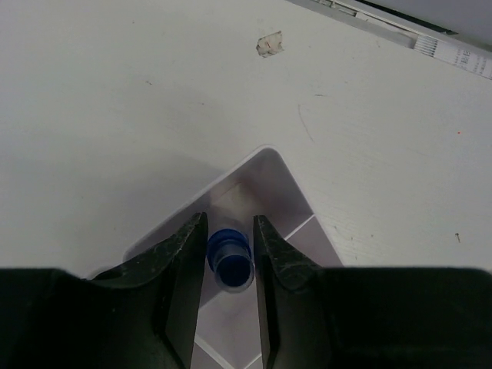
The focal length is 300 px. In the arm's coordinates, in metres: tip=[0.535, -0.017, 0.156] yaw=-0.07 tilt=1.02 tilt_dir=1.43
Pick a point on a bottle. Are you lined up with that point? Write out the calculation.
Bottle: pixel (231, 264)
Going straight down, the gripper lands at: (219, 223)
Error right in the image ≈ -0.002 m
Error up in the image ≈ -0.017 m
Image right, in the arm's axes = (cos(yaw), sin(yaw)) = (cos(-0.07), sin(-0.07)) = (0.998, -0.070)
Image up, in the arm's axes = (-sin(yaw), cos(yaw)) = (0.070, 0.998)
Move = error right × image right + error up × image up = -0.002 × (0.998, -0.070) + (-0.017) × (0.070, 0.998) = (-0.003, -0.017) m
Goal = tip + move = (0.535, -0.017) + (-0.003, -0.017) = (0.532, -0.034) m
Length of the move = √((-0.003)² + (-0.017)²) = 0.017 m
Lined up (within 0.02 m)? 0.017 < 0.02, so yes
